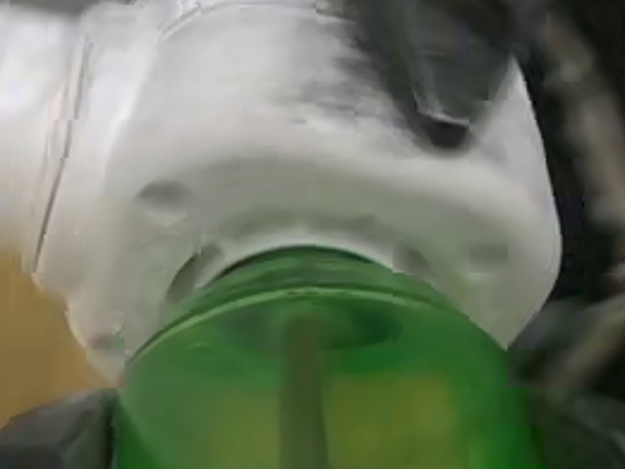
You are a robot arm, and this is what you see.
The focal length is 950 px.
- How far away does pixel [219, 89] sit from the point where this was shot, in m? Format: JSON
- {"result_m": 0.093}
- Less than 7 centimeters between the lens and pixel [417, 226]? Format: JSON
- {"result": false}
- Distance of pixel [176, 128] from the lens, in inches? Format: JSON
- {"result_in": 3.7}
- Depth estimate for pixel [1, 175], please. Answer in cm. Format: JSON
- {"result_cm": 9.9}
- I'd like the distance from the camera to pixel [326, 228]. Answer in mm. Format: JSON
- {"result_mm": 96}
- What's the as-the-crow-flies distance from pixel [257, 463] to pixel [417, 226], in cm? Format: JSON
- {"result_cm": 3.3}
